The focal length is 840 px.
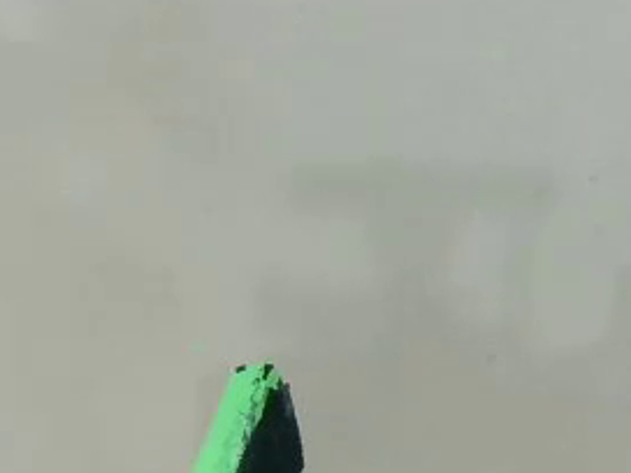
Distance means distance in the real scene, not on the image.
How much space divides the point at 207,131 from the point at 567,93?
0.111m

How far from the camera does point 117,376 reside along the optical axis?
0.247m

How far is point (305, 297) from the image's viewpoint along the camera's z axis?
9.71 inches

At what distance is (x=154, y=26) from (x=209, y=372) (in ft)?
0.351

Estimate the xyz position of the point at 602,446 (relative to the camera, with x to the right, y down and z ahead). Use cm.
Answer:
(8.5, 6.5, 24.0)

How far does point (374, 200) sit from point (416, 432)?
2.74 inches

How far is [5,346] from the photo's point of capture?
0.818 feet

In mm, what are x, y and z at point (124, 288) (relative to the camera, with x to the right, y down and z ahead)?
(-58, 16, 250)

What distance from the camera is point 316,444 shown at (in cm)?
24.4

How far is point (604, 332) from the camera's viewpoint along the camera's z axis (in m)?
0.242

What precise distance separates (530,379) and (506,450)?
2.3 centimetres

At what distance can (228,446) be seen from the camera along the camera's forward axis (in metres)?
0.117

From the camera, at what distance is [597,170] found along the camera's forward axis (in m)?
0.246

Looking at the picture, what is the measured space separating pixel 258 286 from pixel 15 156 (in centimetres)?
8.8

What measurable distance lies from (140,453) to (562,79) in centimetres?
17.2

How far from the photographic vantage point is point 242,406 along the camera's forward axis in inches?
4.92

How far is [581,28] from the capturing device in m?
0.249

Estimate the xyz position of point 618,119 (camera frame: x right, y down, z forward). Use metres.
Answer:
(0.093, -0.036, 0.246)
